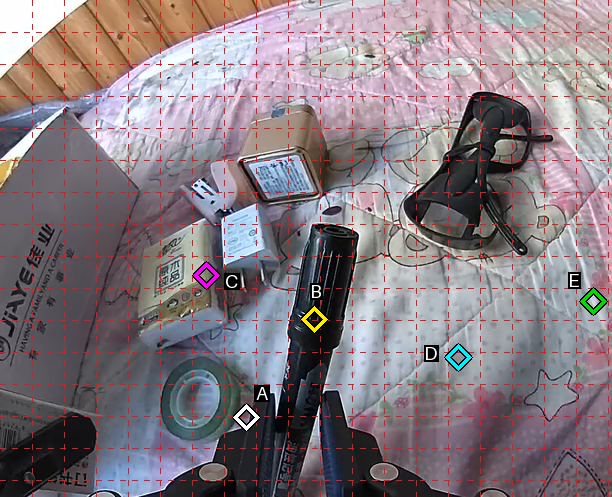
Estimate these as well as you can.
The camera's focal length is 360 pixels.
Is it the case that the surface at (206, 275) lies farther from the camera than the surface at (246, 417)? yes
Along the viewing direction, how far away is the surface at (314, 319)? 10.0 cm
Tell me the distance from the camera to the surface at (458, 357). 15.6 cm
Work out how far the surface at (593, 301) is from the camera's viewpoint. 14.6 cm
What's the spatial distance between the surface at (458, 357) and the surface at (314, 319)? 9.5 cm
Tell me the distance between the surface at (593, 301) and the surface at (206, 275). 21.8 cm
